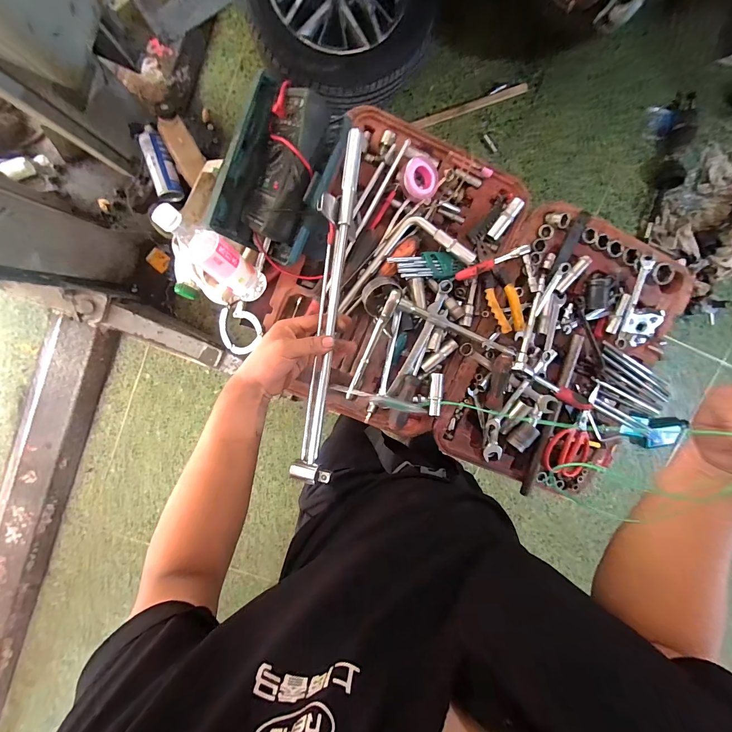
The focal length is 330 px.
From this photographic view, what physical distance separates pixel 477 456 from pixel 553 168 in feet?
4.280

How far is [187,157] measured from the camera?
911mm

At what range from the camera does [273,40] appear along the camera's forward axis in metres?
1.071

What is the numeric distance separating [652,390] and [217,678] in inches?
31.92

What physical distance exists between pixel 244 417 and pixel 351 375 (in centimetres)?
25.2

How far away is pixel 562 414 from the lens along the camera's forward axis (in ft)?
2.060

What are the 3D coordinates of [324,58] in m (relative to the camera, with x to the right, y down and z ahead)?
(-0.134, -1.005, 1.074)

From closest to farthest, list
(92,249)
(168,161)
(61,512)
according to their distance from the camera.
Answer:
(168,161) → (92,249) → (61,512)

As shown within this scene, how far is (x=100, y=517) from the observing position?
4.527 ft

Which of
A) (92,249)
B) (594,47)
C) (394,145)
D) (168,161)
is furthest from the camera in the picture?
(594,47)

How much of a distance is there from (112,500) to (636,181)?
252.8cm

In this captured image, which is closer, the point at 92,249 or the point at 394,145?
the point at 394,145

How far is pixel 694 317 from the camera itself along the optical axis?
4.554 feet

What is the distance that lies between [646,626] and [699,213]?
174.2 cm

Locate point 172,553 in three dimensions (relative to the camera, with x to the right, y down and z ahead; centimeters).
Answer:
(-20.4, 19.8, 34.7)

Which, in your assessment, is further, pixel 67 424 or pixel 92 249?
pixel 67 424

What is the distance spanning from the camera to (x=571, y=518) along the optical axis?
1555 millimetres

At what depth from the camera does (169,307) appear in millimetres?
1342

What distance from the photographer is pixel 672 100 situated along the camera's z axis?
127.5 centimetres

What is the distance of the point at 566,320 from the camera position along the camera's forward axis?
61.2 centimetres

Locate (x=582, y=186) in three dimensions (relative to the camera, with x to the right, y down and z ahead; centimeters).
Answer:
(88.0, -73.0, 133.6)

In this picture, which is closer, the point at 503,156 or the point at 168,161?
the point at 168,161

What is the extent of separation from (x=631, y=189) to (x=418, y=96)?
938 mm
